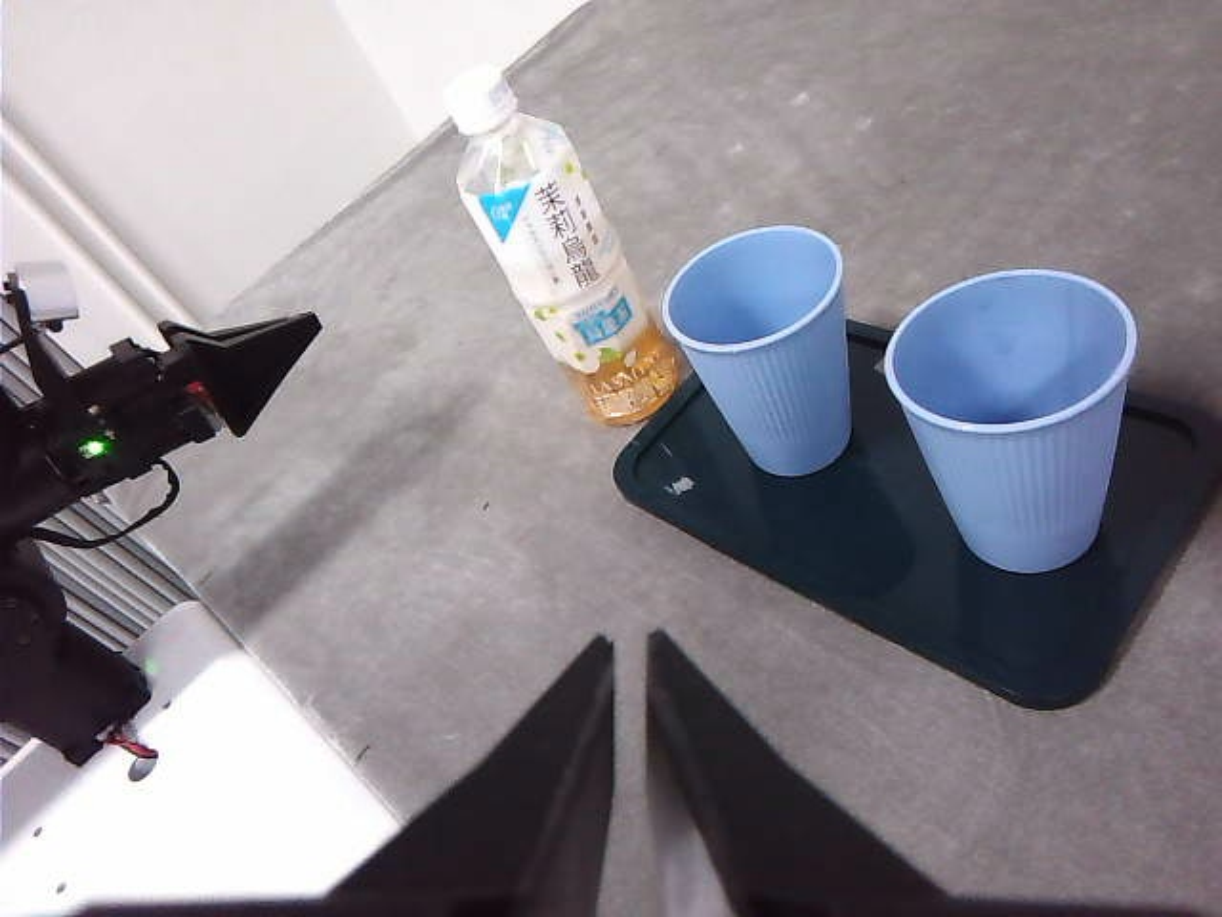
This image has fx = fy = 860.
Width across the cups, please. about 7.4 cm
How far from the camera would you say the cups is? about 36.0 cm
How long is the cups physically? about 12.1 cm
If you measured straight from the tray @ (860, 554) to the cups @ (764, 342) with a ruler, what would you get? about 11.3 cm
